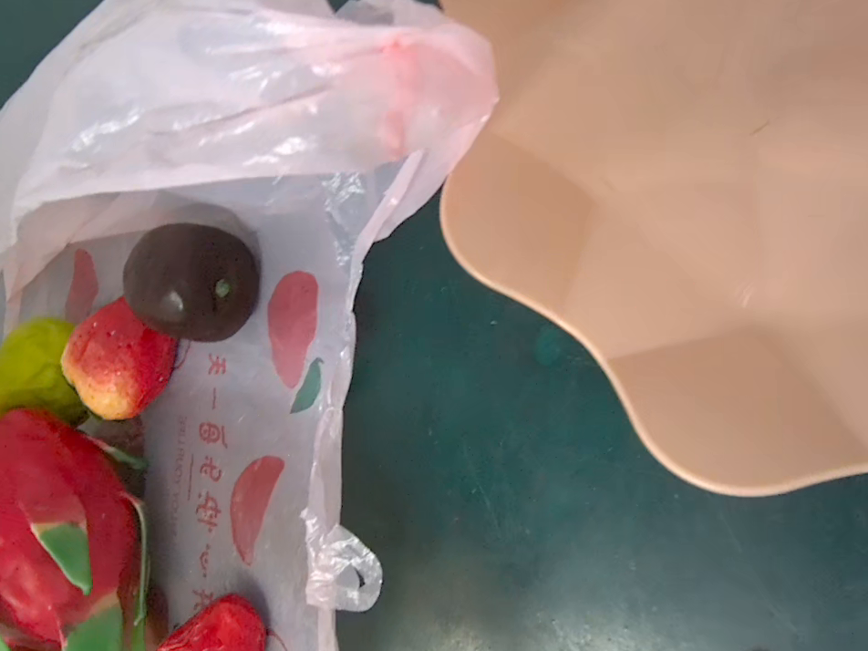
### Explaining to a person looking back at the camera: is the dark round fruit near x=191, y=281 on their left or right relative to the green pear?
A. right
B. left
B. left

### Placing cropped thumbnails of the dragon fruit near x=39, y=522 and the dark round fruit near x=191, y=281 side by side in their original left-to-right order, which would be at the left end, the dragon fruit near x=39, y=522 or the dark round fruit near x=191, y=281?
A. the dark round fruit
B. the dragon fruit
B. the dragon fruit

